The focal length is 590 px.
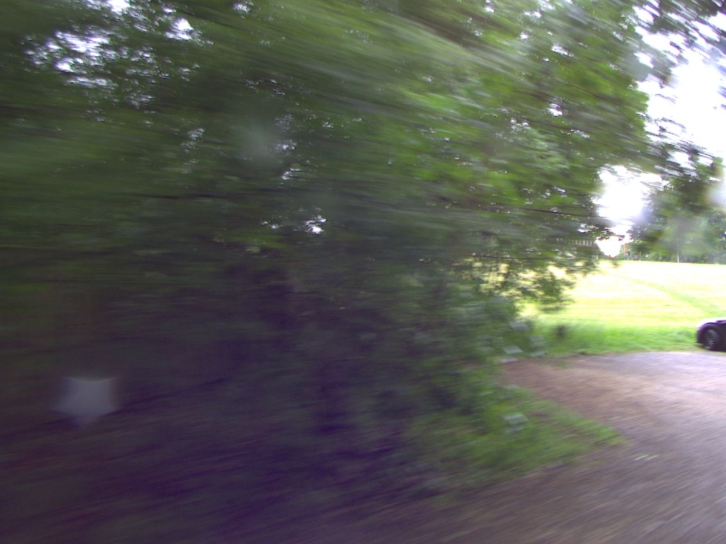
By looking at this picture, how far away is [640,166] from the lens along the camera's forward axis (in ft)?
19.4

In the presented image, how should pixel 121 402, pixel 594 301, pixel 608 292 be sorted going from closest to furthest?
pixel 121 402 < pixel 594 301 < pixel 608 292

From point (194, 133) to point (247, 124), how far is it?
0.85 feet

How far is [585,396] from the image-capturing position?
29.0 ft

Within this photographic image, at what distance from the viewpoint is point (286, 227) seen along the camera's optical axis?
887 cm

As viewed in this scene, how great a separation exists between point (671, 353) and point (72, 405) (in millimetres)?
13326

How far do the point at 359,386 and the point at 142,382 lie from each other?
9.63 feet

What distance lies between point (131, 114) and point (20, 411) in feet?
16.7

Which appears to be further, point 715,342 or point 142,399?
point 715,342

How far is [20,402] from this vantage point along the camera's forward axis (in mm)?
6566

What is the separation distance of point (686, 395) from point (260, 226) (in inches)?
276

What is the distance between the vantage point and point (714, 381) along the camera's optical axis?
10.2 meters

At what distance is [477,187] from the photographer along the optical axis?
21.1 ft

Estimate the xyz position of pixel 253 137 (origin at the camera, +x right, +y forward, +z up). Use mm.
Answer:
(-499, 2777, 596)

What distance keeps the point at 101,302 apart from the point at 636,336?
14.6m

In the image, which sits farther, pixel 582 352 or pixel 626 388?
pixel 582 352

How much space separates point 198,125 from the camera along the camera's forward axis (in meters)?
2.81

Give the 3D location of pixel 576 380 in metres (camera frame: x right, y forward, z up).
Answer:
(3.71, 9.96, -1.82)

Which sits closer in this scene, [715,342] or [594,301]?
[715,342]

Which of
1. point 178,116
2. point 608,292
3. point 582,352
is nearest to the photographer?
point 178,116

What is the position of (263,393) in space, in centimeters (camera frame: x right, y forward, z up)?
(-158, 951, -189)

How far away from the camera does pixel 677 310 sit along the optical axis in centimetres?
2728

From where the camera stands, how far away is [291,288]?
7.49 meters
